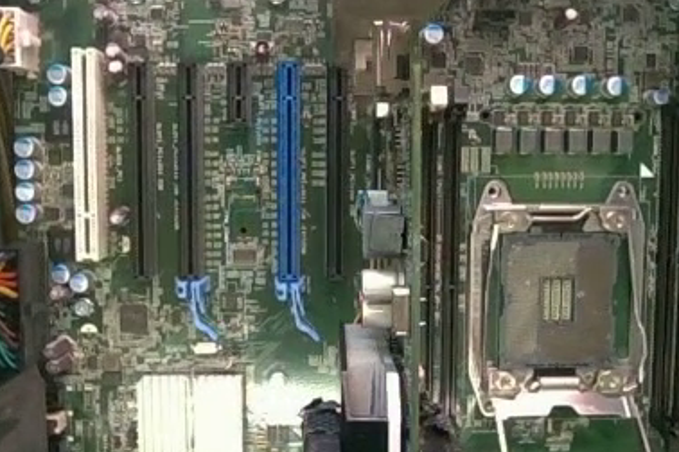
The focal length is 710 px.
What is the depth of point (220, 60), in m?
0.296
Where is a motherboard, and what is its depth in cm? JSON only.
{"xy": [218, 178], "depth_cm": 29.9}
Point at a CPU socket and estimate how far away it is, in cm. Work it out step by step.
Location: (557, 338)
Edge pixels: (556, 203), (556, 406)
Span in the image = 406 - 203 = 203 px
Real span: about 8.6 cm
Depth = focal length * real span / span in the image = 710 * 8.6 / 203 = 30.1 cm
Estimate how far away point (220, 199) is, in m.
0.299
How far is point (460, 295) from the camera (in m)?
0.304
